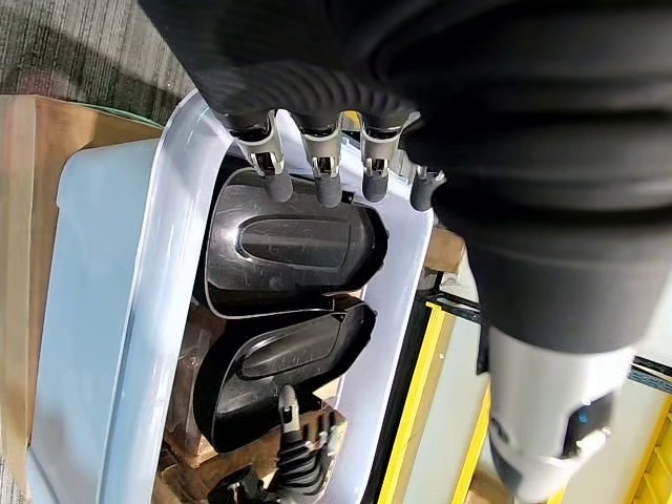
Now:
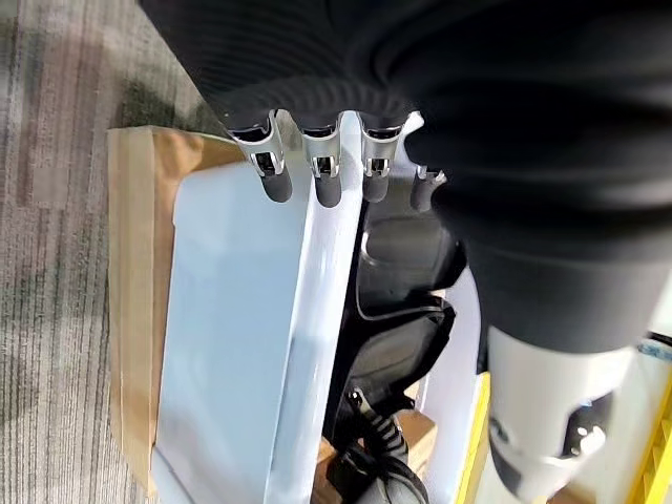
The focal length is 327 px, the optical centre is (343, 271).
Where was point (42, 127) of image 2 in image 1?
out of view
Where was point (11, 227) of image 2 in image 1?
out of view
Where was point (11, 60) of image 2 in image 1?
out of view
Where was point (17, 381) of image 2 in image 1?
out of view
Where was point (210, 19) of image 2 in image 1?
on the gripper
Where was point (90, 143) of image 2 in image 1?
out of view
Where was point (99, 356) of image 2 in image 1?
out of view
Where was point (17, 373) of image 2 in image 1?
out of view
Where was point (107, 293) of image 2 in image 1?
out of view
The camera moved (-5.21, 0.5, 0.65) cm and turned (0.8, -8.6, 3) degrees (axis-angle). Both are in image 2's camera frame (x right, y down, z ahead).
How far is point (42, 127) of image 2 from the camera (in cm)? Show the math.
Same point in image 1: out of view, so can't triangulate
Estimated depth: about 44.4 cm
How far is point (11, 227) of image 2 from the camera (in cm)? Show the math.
Same point in image 1: out of view, so can't triangulate
Estimated depth: about 44.7 cm
